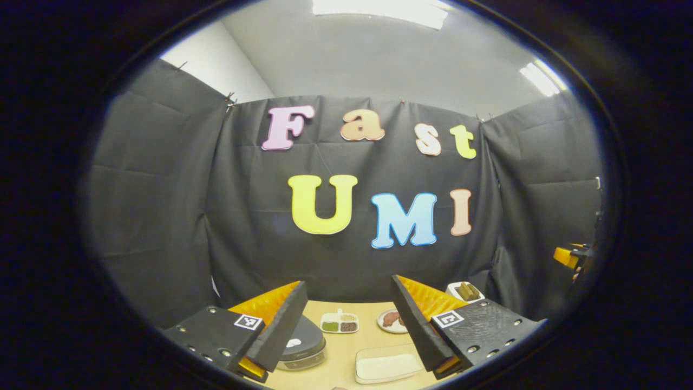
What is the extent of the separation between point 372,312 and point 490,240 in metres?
0.994

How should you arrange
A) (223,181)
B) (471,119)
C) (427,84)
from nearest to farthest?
(223,181) < (471,119) < (427,84)

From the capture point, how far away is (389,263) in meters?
0.891

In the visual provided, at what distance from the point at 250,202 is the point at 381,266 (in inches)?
33.04

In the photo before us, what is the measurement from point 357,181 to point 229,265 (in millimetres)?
941

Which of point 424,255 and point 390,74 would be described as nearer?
point 424,255

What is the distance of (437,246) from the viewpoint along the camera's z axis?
3.012 feet

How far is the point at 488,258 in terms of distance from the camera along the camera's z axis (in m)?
0.910

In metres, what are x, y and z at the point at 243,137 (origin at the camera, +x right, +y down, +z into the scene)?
(-0.685, -0.479, 0.912)

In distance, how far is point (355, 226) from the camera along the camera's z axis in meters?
0.906

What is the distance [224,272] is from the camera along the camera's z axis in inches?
30.45

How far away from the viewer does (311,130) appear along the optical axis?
963 mm

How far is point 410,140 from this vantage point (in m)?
0.973

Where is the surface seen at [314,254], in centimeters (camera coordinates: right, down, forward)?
(-17.5, 31.0, 86.2)

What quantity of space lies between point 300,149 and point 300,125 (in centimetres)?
18.9

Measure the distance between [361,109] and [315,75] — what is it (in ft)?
6.316

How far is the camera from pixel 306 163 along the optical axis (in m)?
0.932

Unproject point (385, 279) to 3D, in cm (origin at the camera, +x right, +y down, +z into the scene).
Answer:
(21.3, 49.4, 87.7)

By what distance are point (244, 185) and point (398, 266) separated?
1.027 meters

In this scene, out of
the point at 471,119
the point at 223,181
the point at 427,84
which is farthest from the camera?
the point at 427,84

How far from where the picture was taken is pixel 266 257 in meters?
0.833

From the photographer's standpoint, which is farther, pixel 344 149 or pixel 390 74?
pixel 390 74

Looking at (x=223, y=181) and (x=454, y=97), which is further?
(x=454, y=97)
